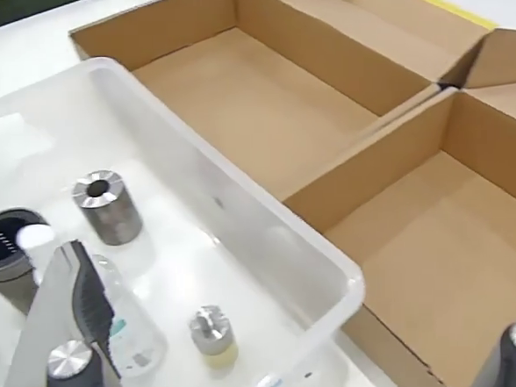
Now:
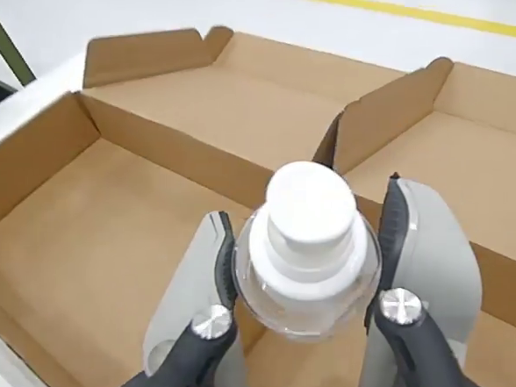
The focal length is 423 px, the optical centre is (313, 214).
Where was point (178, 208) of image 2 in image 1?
[303, 94]
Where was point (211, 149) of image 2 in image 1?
[355, 45]
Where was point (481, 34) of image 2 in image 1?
out of view
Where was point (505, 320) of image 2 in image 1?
out of view
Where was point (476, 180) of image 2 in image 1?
out of view
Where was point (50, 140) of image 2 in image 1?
[201, 11]
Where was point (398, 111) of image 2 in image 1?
out of view
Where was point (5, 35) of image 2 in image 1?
out of view
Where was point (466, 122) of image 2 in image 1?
out of view
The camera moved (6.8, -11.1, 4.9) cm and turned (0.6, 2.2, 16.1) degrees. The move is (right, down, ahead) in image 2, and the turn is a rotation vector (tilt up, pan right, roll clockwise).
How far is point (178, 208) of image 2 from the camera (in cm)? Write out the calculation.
In image 1: (303, 94)
Lens distortion: small
Without the rotation = (303, 94) rotated by (-0.6, -2.2, -16.1) degrees = (255, 108)
Parallax in y = 108 − 208 = -100 px
Pixels from centre = 108 − 214 = -106 px
Depth = (focal length × move down − pixels from centre × move ahead) ÷ parallax = (423 × (-11.1) − (-106) × 4.9) ÷ (-100) = (-4695.3 − (-519.4)) ÷ (-100) = -4175.9 ÷ (-100) = 41.8 cm
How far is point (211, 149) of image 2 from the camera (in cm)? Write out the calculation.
In image 1: (355, 45)
Lens distortion: small
Without the rotation = (355, 45) rotated by (-0.6, -2.2, -16.1) degrees = (291, 47)
Parallax in y = 47 − 149 = -102 px
Pixels from centre = 47 − 214 = -167 px
Depth = (focal length × move down − pixels from centre × move ahead) ÷ parallax = (423 × (-11.1) − (-167) × 4.9) ÷ (-102) = (-4695.3 − (-818.3)) ÷ (-102) = -3877 ÷ (-102) = 38.0 cm
